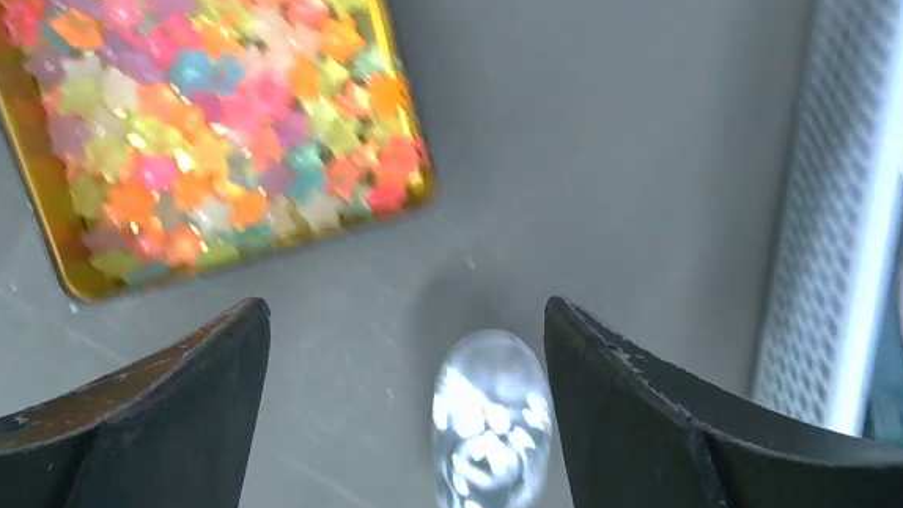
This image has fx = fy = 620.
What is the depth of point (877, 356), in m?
0.301
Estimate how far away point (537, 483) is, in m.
0.328
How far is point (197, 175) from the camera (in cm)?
29.8
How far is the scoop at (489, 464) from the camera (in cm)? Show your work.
Physical span ≈ 6.1 cm
Edge pixels: (434, 464), (546, 464)
Span in pixels = 546 - 434 = 112 px
Distance from the camera = focal length · physical span / span in pixels = 620 · 6.1 / 112 = 33.8 cm
